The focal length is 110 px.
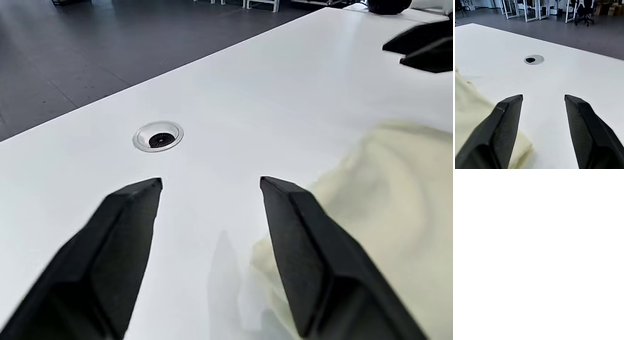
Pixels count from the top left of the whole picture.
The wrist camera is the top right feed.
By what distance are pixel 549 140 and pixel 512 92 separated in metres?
0.125

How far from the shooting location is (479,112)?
183mm

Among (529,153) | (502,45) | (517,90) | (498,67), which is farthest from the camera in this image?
(502,45)

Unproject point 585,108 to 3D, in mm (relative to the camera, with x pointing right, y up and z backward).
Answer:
(30, -15, -67)

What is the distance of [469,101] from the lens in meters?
0.203

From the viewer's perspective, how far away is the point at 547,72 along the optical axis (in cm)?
27.5

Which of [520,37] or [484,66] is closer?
[484,66]

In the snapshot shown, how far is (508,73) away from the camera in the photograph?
283 millimetres

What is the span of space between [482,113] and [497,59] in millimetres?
212

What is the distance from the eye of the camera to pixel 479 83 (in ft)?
0.821

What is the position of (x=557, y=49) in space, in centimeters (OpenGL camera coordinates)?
(6.4, 12.3, -38.1)

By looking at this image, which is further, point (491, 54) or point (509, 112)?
point (491, 54)

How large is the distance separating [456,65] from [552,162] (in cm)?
36.0

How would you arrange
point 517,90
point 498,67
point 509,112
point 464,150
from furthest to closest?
point 498,67 → point 517,90 → point 509,112 → point 464,150

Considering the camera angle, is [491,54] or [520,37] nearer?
[491,54]

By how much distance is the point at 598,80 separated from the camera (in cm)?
24.1

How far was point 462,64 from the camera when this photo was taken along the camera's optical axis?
334 millimetres

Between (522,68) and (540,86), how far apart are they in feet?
0.295

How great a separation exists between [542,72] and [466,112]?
0.590ft

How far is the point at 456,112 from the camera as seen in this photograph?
0.601 ft

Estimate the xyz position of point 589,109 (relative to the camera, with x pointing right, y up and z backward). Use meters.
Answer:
(0.032, -0.016, -0.066)

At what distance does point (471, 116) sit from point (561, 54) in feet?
0.964

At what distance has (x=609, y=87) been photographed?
22.2 cm
